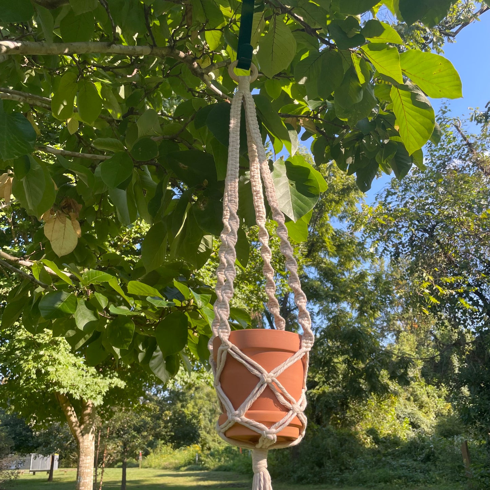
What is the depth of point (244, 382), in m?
0.857
